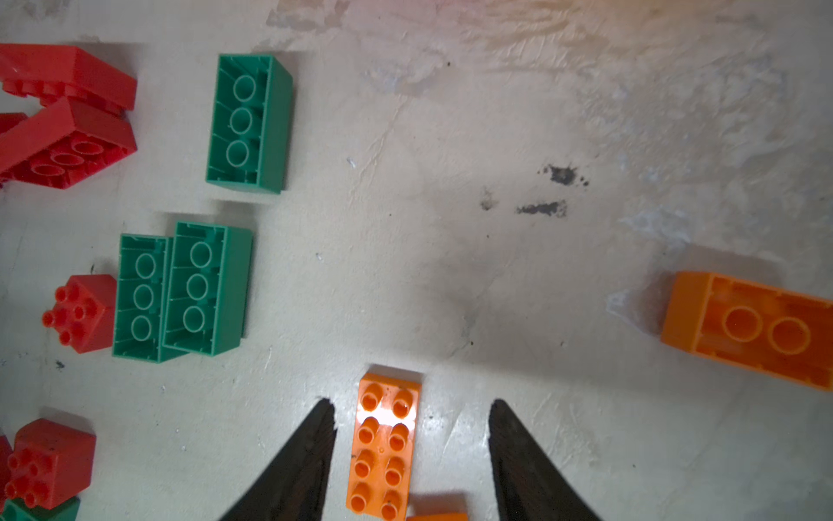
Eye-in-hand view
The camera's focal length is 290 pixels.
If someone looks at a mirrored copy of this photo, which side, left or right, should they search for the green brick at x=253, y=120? right
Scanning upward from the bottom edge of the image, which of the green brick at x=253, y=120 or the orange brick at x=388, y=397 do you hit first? the orange brick
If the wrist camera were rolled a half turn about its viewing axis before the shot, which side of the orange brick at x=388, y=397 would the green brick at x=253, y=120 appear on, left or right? right
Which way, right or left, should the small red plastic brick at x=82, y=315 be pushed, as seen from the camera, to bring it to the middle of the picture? right
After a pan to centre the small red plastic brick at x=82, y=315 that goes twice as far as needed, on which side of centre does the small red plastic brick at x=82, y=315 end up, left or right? right
